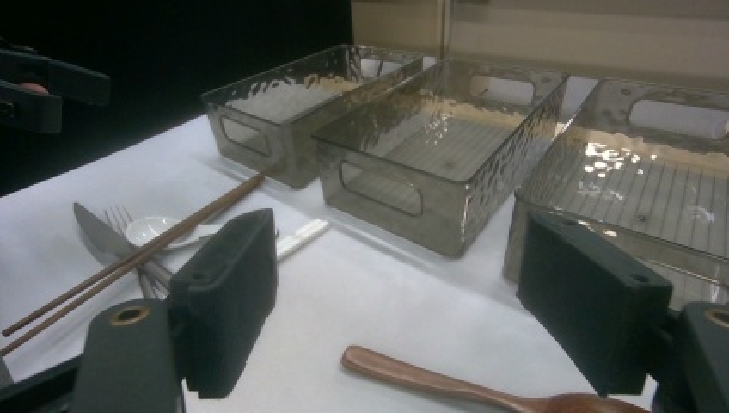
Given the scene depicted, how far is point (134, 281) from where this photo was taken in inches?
12.37

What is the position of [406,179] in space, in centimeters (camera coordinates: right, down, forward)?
(3.2, -2.0, 28.4)

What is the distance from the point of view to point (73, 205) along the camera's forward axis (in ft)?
1.346

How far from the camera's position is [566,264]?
7.9 centimetres

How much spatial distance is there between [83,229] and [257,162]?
17.8 cm

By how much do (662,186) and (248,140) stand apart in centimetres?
42.3

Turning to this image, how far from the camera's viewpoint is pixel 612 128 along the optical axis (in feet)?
1.337

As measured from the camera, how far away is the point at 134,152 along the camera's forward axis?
50.2 cm

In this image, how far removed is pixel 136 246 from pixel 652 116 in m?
0.528

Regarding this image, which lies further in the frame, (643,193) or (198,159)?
(198,159)

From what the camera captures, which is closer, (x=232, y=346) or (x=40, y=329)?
(x=232, y=346)

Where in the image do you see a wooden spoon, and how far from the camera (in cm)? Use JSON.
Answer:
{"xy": [447, 382], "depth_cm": 21.5}

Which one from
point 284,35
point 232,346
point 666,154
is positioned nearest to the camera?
point 232,346

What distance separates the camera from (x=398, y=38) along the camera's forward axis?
89.2 cm

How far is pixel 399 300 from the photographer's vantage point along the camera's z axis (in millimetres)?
277

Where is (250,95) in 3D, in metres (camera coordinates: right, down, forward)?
(-0.147, -0.144, 0.482)

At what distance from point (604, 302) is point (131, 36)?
2.202 feet

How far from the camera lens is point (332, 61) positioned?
57.7 centimetres
